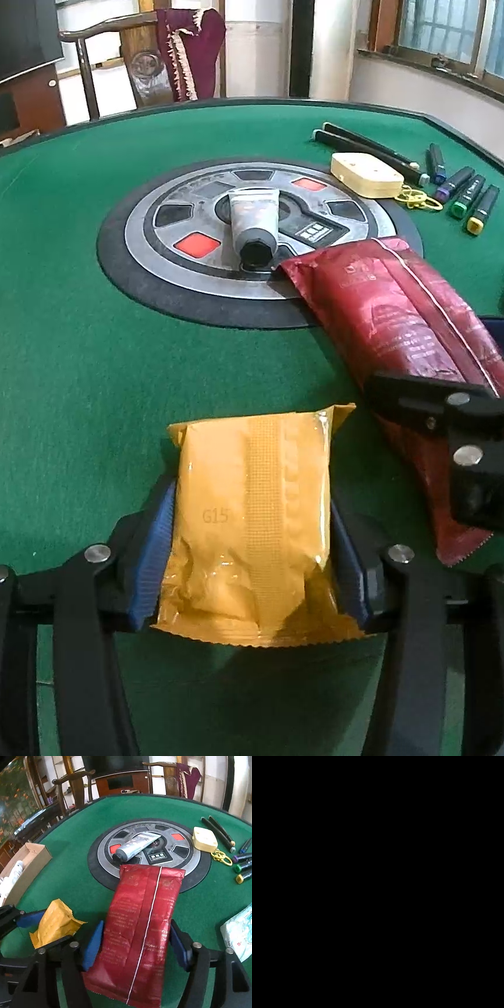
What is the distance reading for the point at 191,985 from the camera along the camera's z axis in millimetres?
35

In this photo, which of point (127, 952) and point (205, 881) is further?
point (205, 881)

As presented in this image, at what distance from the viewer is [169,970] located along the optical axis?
0.088 m

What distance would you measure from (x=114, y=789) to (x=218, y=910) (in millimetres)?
2551

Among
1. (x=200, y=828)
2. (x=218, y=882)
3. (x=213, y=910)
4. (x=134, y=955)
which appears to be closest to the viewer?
(x=134, y=955)

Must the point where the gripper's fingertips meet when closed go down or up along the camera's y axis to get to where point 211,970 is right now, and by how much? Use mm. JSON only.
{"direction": "down", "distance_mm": 47}

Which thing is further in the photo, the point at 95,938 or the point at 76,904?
the point at 76,904

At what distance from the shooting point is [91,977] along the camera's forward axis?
0.077 metres

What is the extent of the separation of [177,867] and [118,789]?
7.980 feet

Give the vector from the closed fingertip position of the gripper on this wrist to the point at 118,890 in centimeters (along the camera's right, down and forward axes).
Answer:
(-1.8, -3.7, 0.2)

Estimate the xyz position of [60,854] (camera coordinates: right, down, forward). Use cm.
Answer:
(-15.3, -6.7, 24.5)

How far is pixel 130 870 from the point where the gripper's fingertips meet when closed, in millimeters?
60

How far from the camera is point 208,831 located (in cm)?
18.3

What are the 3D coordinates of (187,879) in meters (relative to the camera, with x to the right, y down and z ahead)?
(0.085, -0.005, 0.148)

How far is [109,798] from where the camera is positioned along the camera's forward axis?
0.517 metres

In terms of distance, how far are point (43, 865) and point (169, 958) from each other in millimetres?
293

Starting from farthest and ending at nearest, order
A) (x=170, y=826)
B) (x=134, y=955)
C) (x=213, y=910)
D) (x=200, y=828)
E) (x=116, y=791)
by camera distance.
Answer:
(x=116, y=791) → (x=170, y=826) → (x=200, y=828) → (x=213, y=910) → (x=134, y=955)

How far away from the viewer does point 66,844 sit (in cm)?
26.9

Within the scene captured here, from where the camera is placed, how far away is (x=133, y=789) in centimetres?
170.2

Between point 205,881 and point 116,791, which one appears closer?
point 205,881

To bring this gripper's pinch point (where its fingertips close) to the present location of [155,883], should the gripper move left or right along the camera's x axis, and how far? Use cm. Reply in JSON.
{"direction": "right", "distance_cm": 2.0}

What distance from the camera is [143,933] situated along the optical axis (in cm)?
9.4

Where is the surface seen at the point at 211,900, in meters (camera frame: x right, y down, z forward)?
(0.109, 0.022, 0.123)

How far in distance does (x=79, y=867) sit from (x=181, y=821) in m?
0.264

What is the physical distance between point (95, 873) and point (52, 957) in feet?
0.456

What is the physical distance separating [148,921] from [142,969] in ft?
0.142

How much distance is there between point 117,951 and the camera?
8.9 centimetres
